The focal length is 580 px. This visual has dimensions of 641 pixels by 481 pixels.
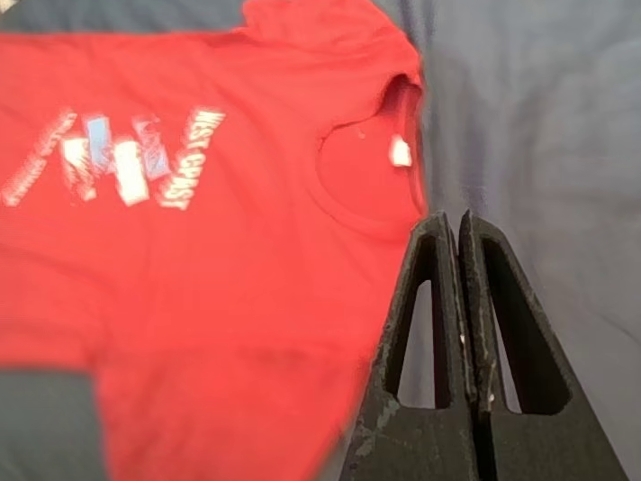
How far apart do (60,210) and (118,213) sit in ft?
0.189

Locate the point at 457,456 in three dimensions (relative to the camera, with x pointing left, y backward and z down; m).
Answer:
(-0.019, -0.077, 0.030)

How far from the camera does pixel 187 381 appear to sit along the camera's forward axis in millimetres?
409

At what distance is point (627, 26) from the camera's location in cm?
57.3

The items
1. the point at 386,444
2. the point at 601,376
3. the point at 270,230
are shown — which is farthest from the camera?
the point at 270,230

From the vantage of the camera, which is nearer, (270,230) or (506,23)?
(270,230)

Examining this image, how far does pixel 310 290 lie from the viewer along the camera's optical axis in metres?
0.438

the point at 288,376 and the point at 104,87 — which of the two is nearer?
the point at 288,376

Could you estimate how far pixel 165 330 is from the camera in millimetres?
449

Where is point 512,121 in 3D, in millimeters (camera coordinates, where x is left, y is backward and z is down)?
(-174, -511, -108)

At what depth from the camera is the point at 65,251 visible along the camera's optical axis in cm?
52.3

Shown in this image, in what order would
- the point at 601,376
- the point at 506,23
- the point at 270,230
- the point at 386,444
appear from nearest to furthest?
the point at 386,444 → the point at 601,376 → the point at 270,230 → the point at 506,23

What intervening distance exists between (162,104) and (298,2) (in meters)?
0.217

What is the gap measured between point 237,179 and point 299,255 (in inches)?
4.57

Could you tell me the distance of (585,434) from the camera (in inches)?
2.97

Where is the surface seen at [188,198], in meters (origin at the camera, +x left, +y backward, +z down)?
(0.115, -0.538, -0.036)

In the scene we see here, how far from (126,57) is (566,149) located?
51.1 cm

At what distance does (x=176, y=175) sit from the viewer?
22.10 inches

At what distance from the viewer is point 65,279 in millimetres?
502

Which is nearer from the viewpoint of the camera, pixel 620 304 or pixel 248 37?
pixel 620 304

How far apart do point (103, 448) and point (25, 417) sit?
0.069 meters

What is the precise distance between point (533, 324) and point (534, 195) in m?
0.381

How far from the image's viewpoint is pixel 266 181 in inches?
20.80
